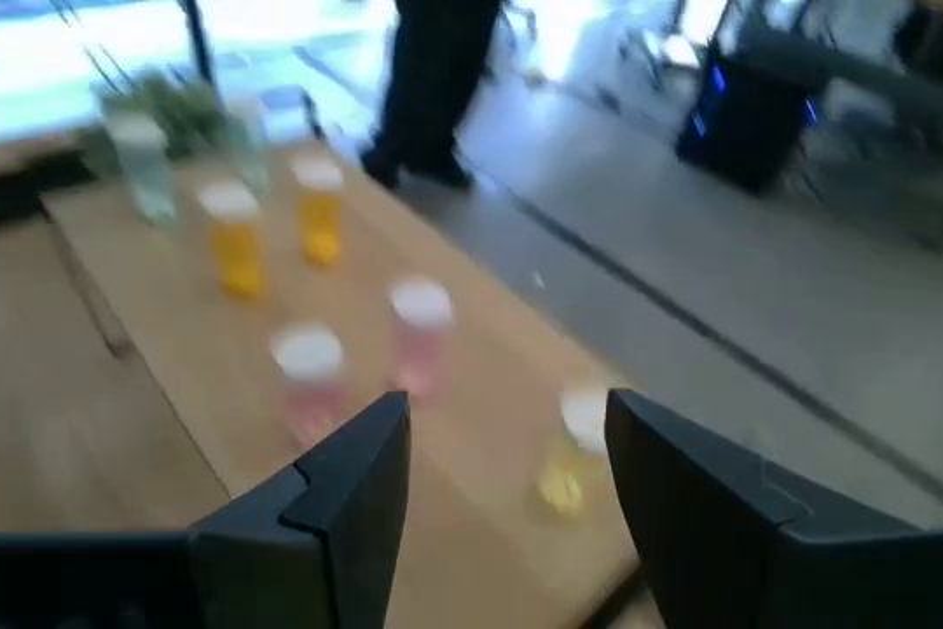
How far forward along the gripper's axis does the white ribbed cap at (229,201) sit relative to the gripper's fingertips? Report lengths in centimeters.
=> 19.3 centimeters
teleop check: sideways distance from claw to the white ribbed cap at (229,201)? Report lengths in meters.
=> 0.130 meters left
